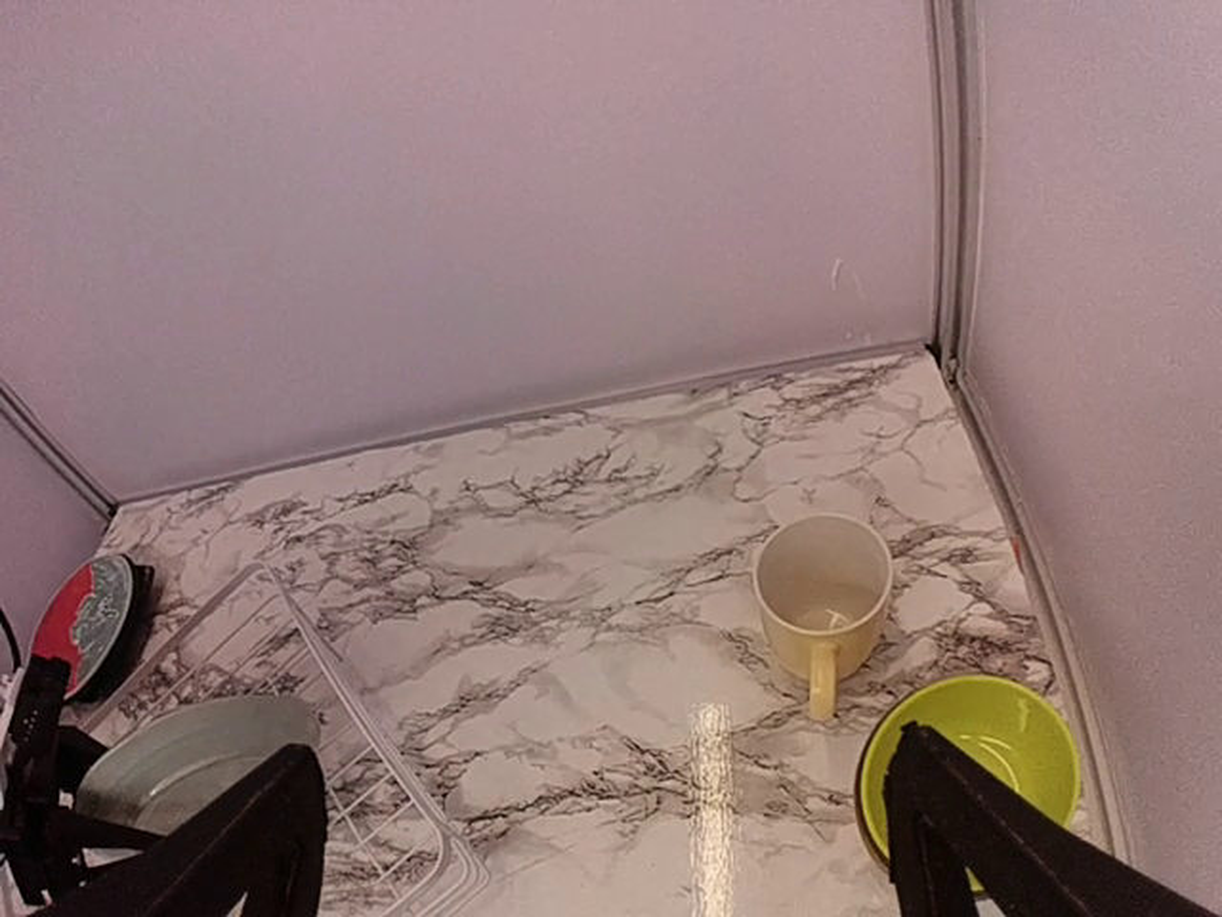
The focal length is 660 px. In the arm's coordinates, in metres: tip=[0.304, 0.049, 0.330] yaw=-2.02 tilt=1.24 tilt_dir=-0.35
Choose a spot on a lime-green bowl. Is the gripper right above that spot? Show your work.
Lime-green bowl: pixel (995, 717)
Going straight down, the gripper lands at: (748, 911)
Offset right in the image: about 0.150 m
Offset up in the image: about 0.070 m
Image right, in the arm's axes = (cos(yaw), sin(yaw)) = (cos(-2.02), sin(-2.02)) = (-0.434, -0.901)
Image up, in the arm's axes = (-sin(yaw), cos(yaw)) = (0.901, -0.434)
Move = offset right * image right + offset up * image up = 0.150 * (-0.434, -0.901) + 0.070 * (0.901, -0.434) = (-0.002, -0.166) m
Goal = tip + move = (0.304, 0.049) + (-0.002, -0.166) = (0.302, -0.117) m
Length of the move = sqrt((-0.002)^2 + (-0.166)^2) = 0.166 m
Lined up (within 0.02 m)? 0.166 >= 0.02, so no
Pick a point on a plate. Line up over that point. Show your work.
Plate: pixel (188, 755)
Going straight down, the gripper lands at: (748, 911)
Offset right in the image: about -0.292 m
Offset up in the image: about 0.061 m
Image right, in the arm's axes = (cos(yaw), sin(yaw)) = (cos(-2.02), sin(-2.02)) = (-0.434, -0.901)
Image up, in the arm's axes = (-sin(yaw), cos(yaw)) = (0.901, -0.434)
Move = offset right * image right + offset up * image up = -0.292 * (-0.434, -0.901) + 0.061 * (0.901, -0.434) = (0.182, 0.237) m
Goal = tip + move = (0.304, 0.049) + (0.182, 0.237) = (0.486, 0.286) m
Length of the move = sqrt(0.182^2 + 0.237^2) = 0.299 m
Already lined up (within 0.02 m)? 0.299 >= 0.02, so no
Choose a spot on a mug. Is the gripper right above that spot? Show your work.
Mug: pixel (821, 574)
Going straight down, the gripper lands at: (748, 911)
Offset right in the image: about 0.075 m
Offset up in the image: about 0.195 m
Image right, in the arm's axes = (cos(yaw), sin(yaw)) = (cos(-2.02), sin(-2.02)) = (-0.434, -0.901)
Image up, in the arm's axes = (-sin(yaw), cos(yaw)) = (0.901, -0.434)
Move = offset right * image right + offset up * image up = 0.075 * (-0.434, -0.901) + 0.195 * (0.901, -0.434) = (0.143, -0.152) m
Goal = tip + move = (0.304, 0.049) + (0.143, -0.152) = (0.447, -0.103) m
Length of the move = sqrt(0.143^2 + (-0.152)^2) = 0.209 m
Lined up (within 0.02 m)? 0.209 >= 0.02, so no
